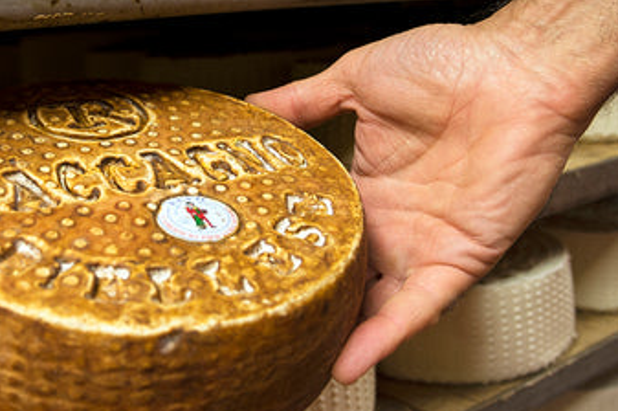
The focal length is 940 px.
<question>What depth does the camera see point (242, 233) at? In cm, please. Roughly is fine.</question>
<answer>43 cm</answer>
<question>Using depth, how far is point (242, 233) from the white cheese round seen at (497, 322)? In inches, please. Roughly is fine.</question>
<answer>15 in</answer>
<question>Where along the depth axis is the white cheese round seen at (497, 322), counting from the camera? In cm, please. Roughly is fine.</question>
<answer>74 cm</answer>
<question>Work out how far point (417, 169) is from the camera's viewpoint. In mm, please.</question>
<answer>609 mm</answer>
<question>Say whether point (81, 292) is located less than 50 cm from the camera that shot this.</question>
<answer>yes</answer>
